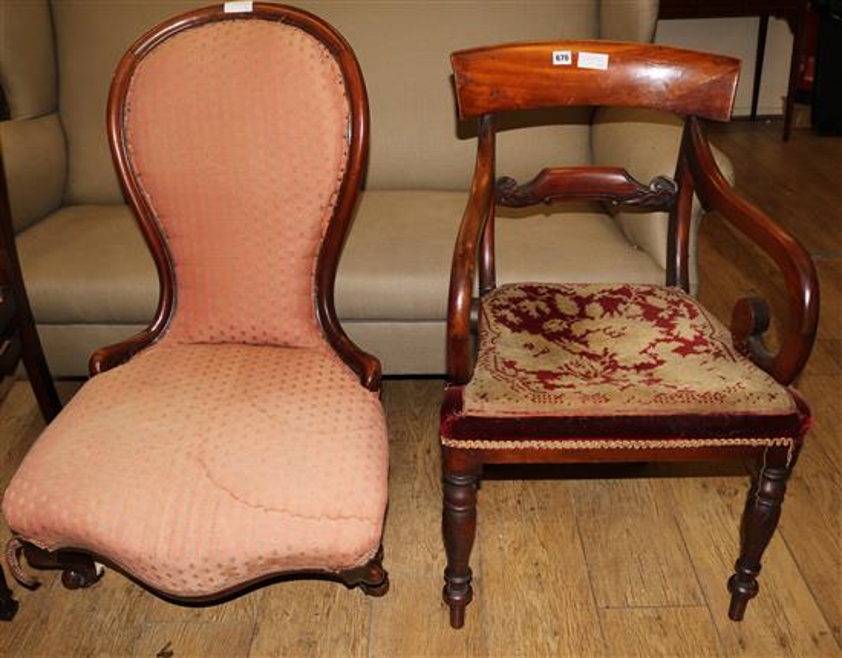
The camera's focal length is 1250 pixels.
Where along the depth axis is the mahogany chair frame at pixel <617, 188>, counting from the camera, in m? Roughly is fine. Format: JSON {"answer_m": 2.08}
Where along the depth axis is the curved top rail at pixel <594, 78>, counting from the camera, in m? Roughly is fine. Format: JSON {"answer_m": 1.99}
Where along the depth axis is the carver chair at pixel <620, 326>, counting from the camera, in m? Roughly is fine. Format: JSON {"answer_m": 1.97}
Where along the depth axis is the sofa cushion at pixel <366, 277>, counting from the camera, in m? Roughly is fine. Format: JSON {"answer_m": 2.27}
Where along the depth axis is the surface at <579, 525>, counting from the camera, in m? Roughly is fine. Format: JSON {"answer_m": 2.18}
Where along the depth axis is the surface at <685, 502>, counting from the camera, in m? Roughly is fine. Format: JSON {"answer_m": 2.22}
